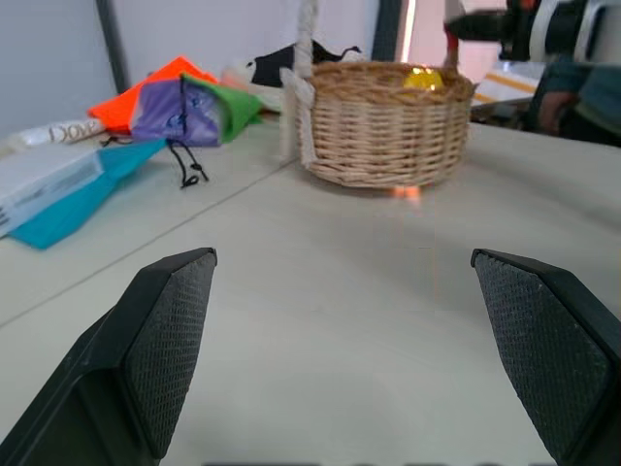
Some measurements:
Not the pixel distance, the real one: how far is the point at <151, 354> from the point at <400, 198> in m? -> 0.381
the point at <339, 304> further from lens than the point at <400, 198>
Return a boolean. -> False
What margin of depth does the point at <217, 95> have over the point at <505, 259> in m? -> 0.463
distance from camera to the point at <151, 354> in m? -> 0.065
Looking at this photo, what's the depth of the point at <561, 428> in m? -> 0.068
How far is the point at <505, 259> to the point at <561, 428> in m? -> 0.036
Find out if the point at <569, 49> is farther than 0.8 m from the camera
Return a boolean. -> False
I'm wondering how far the point at <339, 304> is from the point at <569, 49>. (Unit: m) -> 0.296
